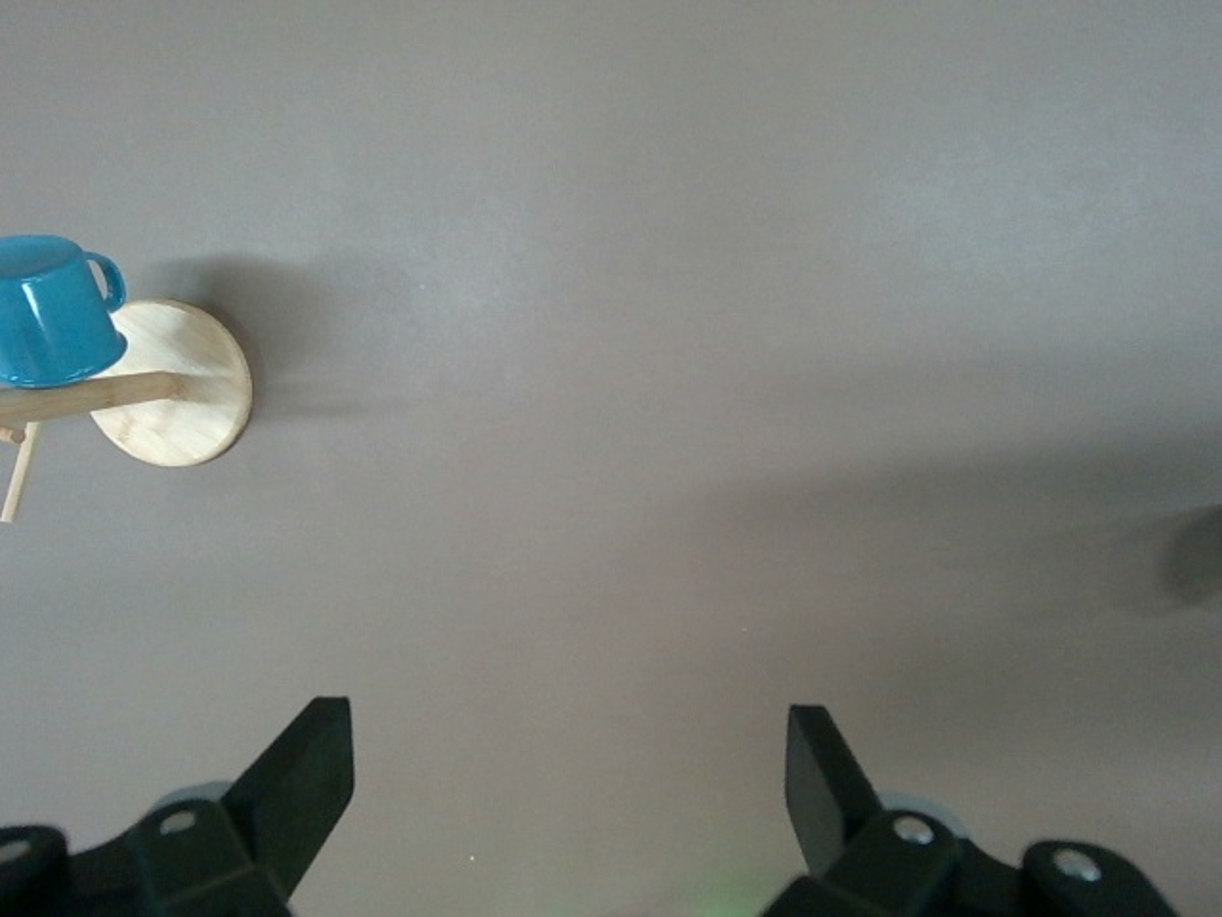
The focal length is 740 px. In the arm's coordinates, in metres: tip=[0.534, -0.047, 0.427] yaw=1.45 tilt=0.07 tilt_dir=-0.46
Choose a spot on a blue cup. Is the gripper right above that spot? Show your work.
Blue cup: at (62, 339)
Spot straight below the gripper: (616, 462)
Offset right in the image ≈ -0.328 m
Offset up in the image ≈ 0.100 m
Image right, in the arm's axes = (cos(yaw), sin(yaw)) = (cos(1.45), sin(1.45)) = (0.121, 0.993)
Image up, in the arm's axes = (-sin(yaw), cos(yaw)) = (-0.993, 0.121)
Move = offset right * image right + offset up * image up = -0.328 * (0.121, 0.993) + 0.100 * (-0.993, 0.121) = (-0.139, -0.314) m
Goal = tip + move = (0.534, -0.047) + (-0.139, -0.314) = (0.395, -0.361) m
Distance to move = sqrt((-0.139)^2 + (-0.314)^2) = 0.343 m
Lined up (within 0.02 m)? 0.343 >= 0.02, so no
